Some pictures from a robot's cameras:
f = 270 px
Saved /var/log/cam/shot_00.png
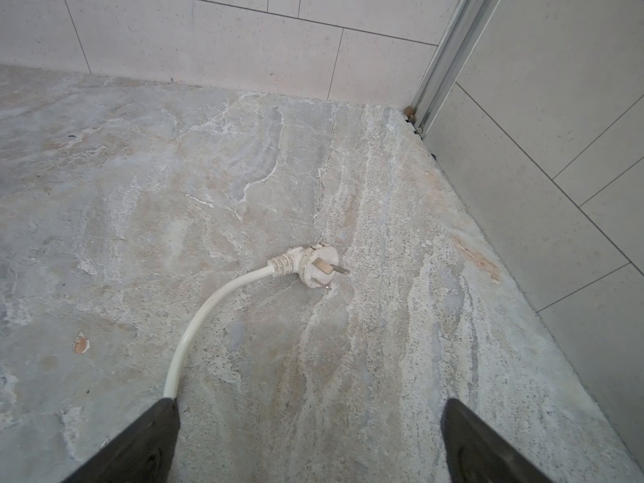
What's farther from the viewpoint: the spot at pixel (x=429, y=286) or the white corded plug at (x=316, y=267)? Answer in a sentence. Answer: Between the spot at pixel (x=429, y=286) and the white corded plug at (x=316, y=267), the object deeper in the scene is the spot at pixel (x=429, y=286).
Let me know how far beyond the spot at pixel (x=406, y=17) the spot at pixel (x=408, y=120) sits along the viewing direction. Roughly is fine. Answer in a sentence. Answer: How much farther the spot at pixel (x=408, y=120) is than the spot at pixel (x=406, y=17) from the camera: 9cm.
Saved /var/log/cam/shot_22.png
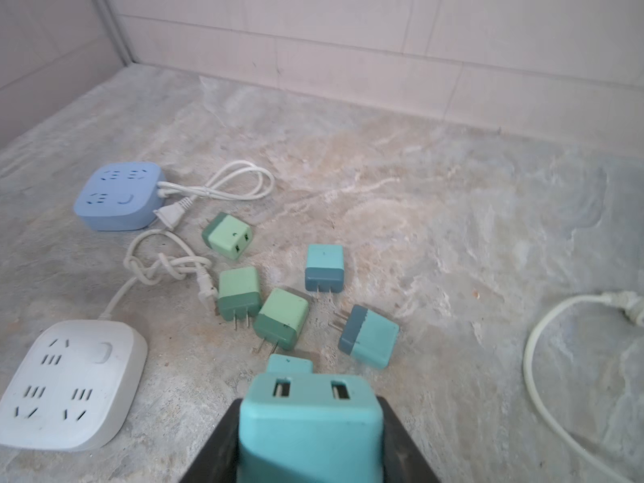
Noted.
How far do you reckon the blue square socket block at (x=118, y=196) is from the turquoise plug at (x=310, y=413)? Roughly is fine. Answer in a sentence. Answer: Measured point to point, the blue square socket block at (x=118, y=196) and the turquoise plug at (x=310, y=413) are 38cm apart.
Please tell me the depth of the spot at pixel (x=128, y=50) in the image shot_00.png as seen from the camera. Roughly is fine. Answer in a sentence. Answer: Looking through the camera, the spot at pixel (x=128, y=50) in the image shot_00.png is about 33cm away.
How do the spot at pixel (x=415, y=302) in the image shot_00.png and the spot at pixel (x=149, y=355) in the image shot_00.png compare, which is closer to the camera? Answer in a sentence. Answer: Weighing the spot at pixel (x=415, y=302) in the image shot_00.png against the spot at pixel (x=149, y=355) in the image shot_00.png for camera distance, the nearer is the spot at pixel (x=149, y=355) in the image shot_00.png.
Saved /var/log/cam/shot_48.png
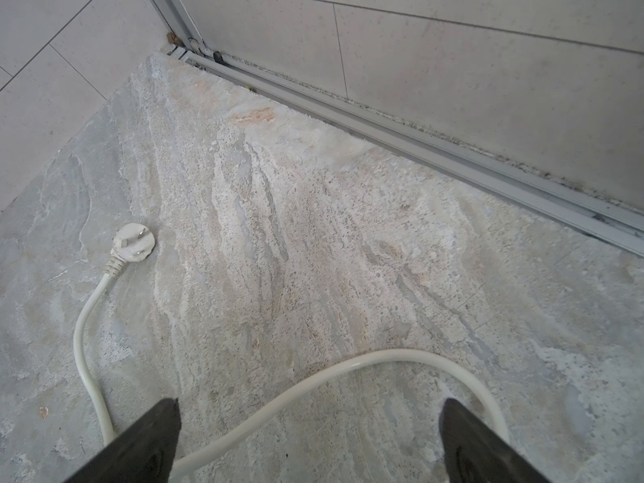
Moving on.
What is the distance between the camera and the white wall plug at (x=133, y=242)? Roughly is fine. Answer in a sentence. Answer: Seen from the camera, the white wall plug at (x=133, y=242) lies at a depth of 23cm.
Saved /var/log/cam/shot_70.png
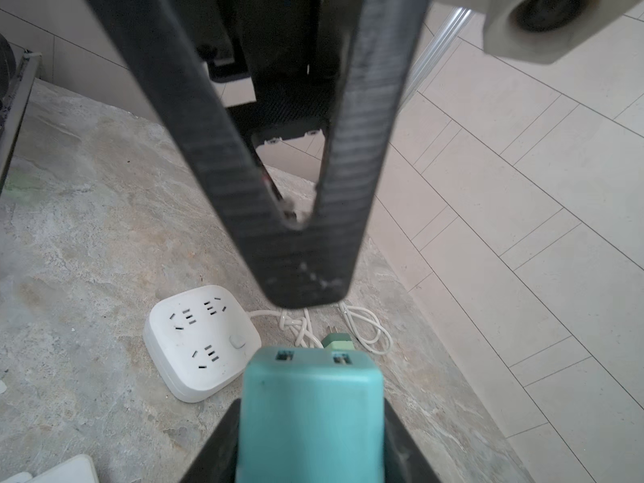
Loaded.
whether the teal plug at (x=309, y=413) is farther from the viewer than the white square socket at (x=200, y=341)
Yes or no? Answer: no
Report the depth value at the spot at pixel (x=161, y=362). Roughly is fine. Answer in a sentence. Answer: The spot at pixel (x=161, y=362) has a depth from the camera of 23cm.
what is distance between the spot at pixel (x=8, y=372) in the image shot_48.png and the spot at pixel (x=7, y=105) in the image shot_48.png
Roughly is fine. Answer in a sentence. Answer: The vector from the spot at pixel (x=8, y=372) in the image shot_48.png to the spot at pixel (x=7, y=105) in the image shot_48.png has a length of 32cm.
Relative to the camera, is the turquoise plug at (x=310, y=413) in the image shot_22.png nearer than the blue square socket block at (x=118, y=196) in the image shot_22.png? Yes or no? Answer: yes
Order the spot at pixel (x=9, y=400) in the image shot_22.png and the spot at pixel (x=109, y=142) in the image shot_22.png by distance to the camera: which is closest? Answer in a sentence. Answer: Comparing the spot at pixel (x=9, y=400) in the image shot_22.png with the spot at pixel (x=109, y=142) in the image shot_22.png, the nearer to the camera is the spot at pixel (x=9, y=400) in the image shot_22.png.
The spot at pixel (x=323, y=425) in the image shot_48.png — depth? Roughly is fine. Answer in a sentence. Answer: Judging by eye, the spot at pixel (x=323, y=425) in the image shot_48.png is 16cm from the camera.
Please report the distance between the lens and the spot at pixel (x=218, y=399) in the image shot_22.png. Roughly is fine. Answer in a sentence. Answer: The spot at pixel (x=218, y=399) in the image shot_22.png lies at roughly 23cm from the camera.
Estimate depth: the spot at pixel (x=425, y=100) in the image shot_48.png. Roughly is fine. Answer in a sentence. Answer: From the lens, the spot at pixel (x=425, y=100) in the image shot_48.png is about 26cm away.
